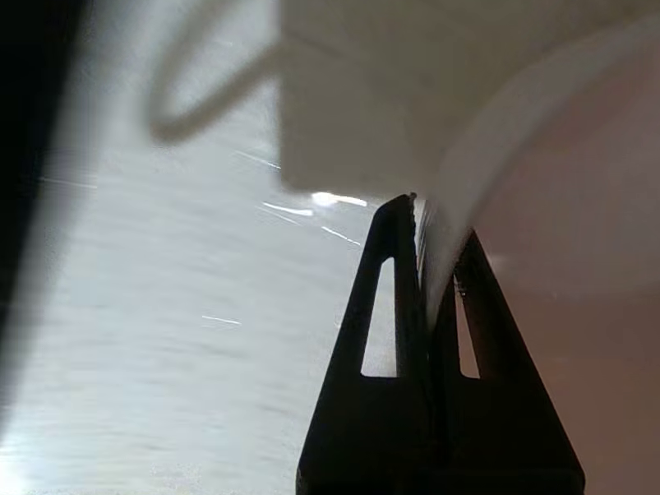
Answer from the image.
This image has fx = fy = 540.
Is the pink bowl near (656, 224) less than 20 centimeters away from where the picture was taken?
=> Yes.
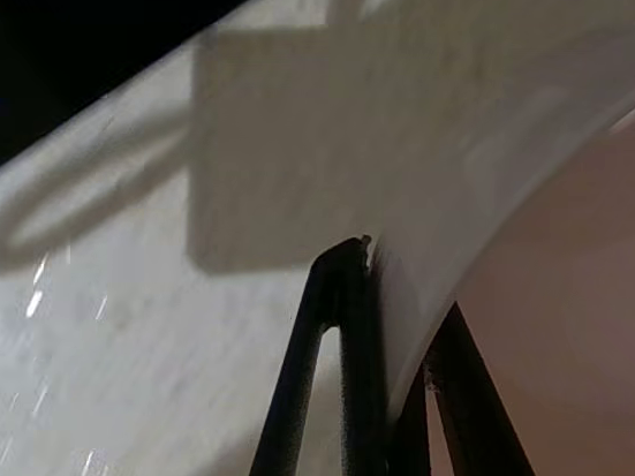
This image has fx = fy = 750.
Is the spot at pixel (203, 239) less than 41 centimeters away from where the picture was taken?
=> Yes.
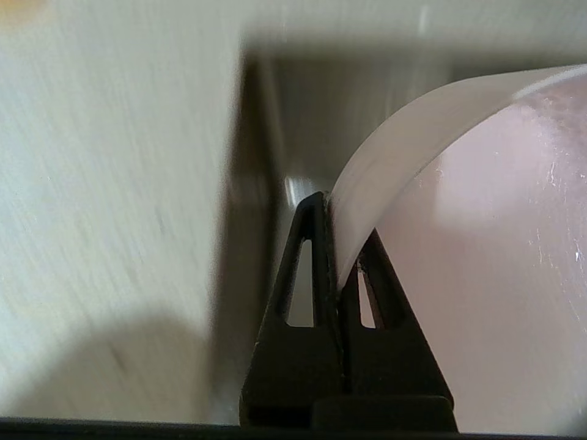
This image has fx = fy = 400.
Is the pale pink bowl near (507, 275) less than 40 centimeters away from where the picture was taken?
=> Yes.
